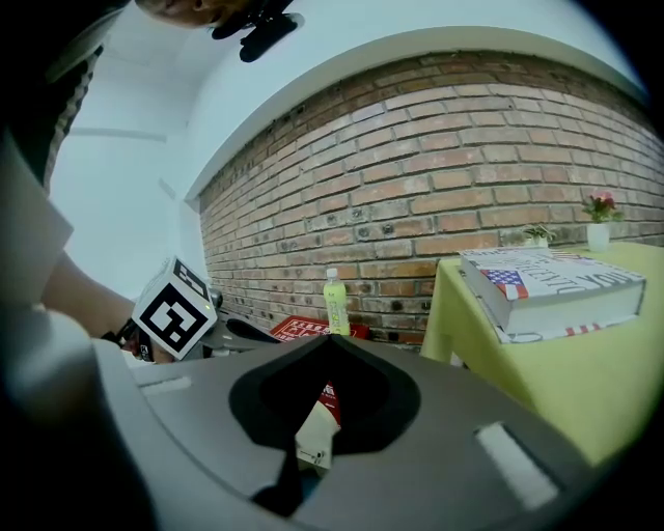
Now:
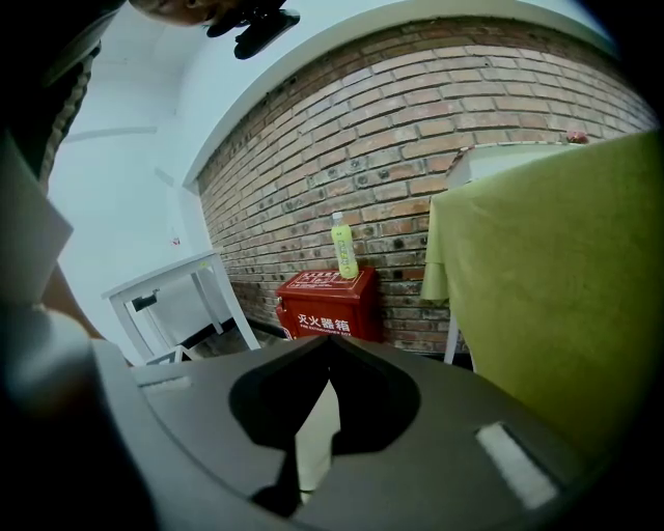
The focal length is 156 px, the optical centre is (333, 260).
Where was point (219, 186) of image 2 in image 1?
[218, 208]
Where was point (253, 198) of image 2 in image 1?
[249, 230]
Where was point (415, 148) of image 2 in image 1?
[426, 203]
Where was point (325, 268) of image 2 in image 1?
[315, 317]
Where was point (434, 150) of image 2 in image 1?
[447, 207]
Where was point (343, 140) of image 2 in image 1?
[347, 185]
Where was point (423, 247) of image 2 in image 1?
[424, 312]
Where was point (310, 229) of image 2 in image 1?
[304, 275]
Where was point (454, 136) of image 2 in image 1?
[472, 191]
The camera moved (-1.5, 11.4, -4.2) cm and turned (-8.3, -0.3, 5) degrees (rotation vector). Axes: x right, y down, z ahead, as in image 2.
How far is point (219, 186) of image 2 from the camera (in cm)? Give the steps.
Same point in image 1: (218, 208)
Lens distortion: too large to triangulate
Depth by eye ≈ 91.2 cm
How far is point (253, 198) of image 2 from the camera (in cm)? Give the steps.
Same point in image 1: (249, 230)
Lens distortion: too large to triangulate
Depth by eye ≈ 77.8 cm
